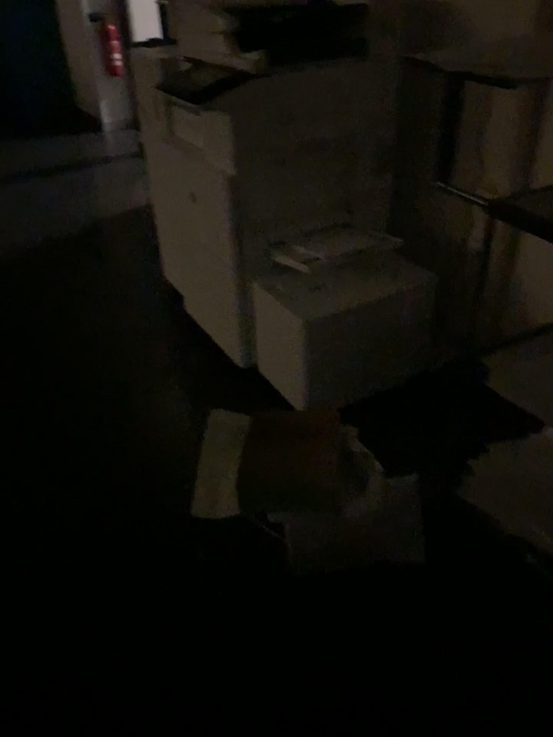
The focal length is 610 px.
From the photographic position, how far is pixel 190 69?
7.04ft

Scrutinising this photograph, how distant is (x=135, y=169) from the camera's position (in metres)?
4.56

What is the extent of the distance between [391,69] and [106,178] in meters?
2.92

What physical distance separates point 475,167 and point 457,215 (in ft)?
0.82

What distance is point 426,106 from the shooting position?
6.80ft

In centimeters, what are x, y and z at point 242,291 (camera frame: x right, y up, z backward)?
(-11, 24, -208)

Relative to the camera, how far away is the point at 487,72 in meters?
1.78

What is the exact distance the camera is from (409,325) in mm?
2135

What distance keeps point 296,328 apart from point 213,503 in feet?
2.22

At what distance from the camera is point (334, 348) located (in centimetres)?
190

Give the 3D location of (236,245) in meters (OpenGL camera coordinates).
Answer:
(-0.13, 0.39, -2.05)

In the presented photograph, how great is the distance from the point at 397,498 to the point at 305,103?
1237mm

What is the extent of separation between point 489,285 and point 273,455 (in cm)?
107

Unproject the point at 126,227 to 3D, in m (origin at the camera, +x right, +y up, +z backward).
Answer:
(-0.87, 0.78, -3.61)

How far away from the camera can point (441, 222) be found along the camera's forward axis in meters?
2.24

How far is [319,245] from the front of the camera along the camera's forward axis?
203cm

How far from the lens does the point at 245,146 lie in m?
1.90

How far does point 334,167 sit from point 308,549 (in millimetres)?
1216
